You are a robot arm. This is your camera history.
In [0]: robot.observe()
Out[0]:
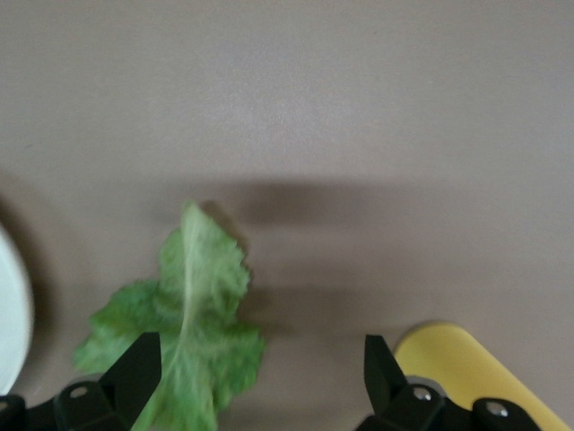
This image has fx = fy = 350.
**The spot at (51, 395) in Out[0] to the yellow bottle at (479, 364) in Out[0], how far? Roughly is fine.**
292 mm

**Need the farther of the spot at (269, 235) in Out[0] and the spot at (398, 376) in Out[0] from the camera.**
The spot at (269, 235) in Out[0]

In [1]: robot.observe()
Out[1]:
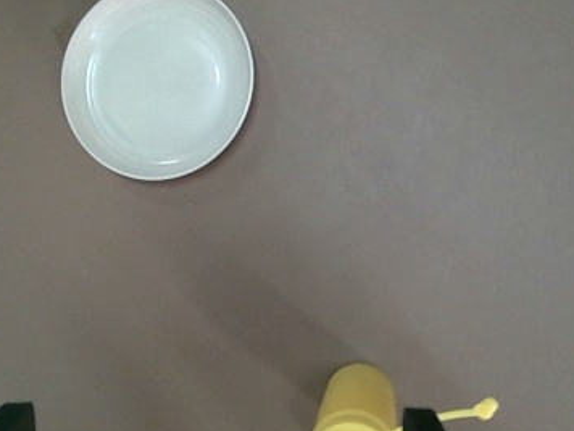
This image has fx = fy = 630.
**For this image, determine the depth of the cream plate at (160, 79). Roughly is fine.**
620 mm

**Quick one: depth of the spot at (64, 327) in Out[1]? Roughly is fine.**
649 mm

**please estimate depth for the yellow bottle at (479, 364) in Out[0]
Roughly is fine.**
200 mm

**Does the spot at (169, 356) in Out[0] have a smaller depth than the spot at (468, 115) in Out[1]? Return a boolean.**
True

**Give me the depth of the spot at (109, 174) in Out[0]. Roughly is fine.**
224 mm

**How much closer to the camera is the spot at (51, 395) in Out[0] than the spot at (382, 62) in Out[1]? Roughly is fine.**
344 mm

